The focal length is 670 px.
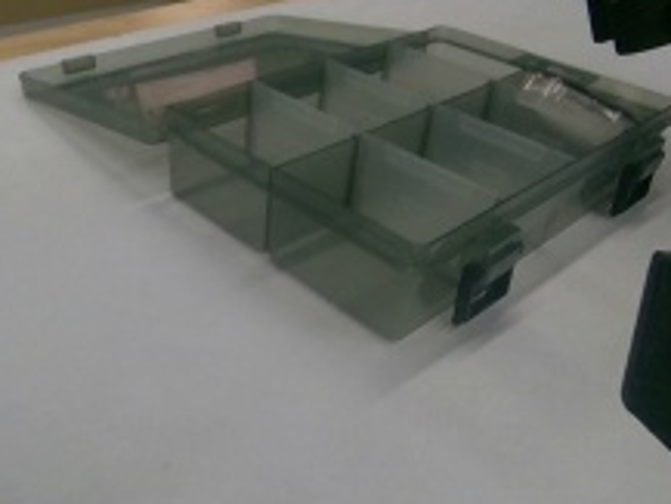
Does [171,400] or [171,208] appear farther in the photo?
[171,208]

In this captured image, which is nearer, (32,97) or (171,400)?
(171,400)

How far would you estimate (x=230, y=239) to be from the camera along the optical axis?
0.269 m

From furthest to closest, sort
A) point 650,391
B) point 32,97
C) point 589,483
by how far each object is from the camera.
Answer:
point 32,97 → point 589,483 → point 650,391

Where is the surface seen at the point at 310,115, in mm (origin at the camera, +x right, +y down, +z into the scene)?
(-11, -57, 283)

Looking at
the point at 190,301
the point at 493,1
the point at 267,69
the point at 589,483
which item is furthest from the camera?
the point at 493,1

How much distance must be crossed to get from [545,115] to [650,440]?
159 millimetres

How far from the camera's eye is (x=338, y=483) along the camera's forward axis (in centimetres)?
18.2

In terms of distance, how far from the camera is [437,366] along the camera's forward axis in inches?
8.92

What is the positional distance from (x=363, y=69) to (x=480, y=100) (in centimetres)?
6.4

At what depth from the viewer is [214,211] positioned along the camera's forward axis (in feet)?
0.896

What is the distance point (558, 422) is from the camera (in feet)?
0.704

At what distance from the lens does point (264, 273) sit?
254 millimetres

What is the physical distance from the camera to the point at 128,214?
0.275m

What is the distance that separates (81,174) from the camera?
29.7cm

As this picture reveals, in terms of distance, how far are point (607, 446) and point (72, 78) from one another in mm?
322

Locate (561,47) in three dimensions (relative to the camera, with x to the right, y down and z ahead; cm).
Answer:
(15.8, -14.6, 51.6)

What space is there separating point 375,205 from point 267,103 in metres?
0.069

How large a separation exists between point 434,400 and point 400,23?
0.394 metres

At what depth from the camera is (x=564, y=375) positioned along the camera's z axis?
0.758ft

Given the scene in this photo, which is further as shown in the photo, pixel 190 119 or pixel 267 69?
pixel 267 69

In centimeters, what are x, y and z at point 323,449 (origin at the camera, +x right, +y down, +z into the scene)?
(-0.4, 5.6, 19.1)

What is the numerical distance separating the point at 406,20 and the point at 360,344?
38.2 centimetres
